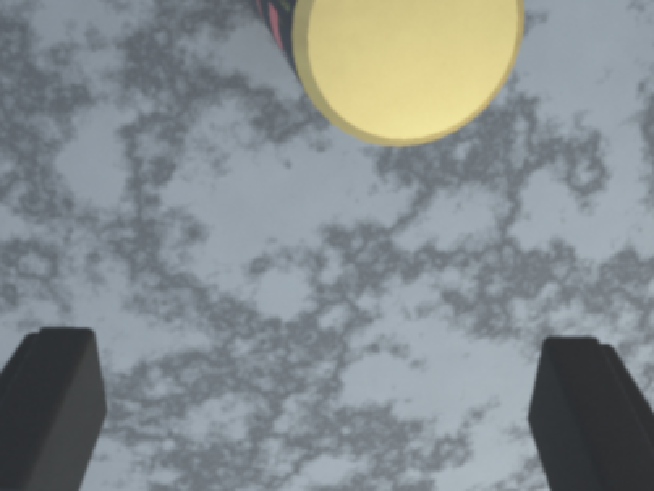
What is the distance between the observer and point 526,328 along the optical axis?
0.432 meters

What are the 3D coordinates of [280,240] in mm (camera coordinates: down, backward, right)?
(-3, -374, -23)

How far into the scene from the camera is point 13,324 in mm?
367

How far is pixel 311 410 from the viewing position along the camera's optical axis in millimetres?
429

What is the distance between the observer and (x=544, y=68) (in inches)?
14.11

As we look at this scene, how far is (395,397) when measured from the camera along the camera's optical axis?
437 mm

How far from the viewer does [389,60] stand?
0.227 metres

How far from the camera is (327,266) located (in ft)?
1.268

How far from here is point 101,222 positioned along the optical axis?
35.1 centimetres

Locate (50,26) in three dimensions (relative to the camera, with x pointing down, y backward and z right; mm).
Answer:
(-91, -306, -115)
